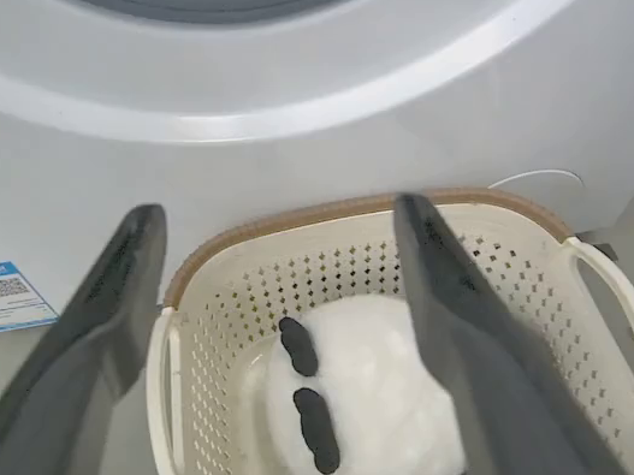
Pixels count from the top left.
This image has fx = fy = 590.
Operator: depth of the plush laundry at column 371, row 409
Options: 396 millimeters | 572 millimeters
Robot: 396 millimeters
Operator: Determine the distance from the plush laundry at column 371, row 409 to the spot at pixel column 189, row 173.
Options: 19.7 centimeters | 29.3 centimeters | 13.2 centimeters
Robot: 19.7 centimeters
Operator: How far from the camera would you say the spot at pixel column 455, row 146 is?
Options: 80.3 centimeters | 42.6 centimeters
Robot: 42.6 centimeters
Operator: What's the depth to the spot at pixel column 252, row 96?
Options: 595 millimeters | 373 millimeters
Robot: 373 millimeters
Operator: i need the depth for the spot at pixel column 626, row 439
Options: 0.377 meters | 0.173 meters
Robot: 0.377 meters
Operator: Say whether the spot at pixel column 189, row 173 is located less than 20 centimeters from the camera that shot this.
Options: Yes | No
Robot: No
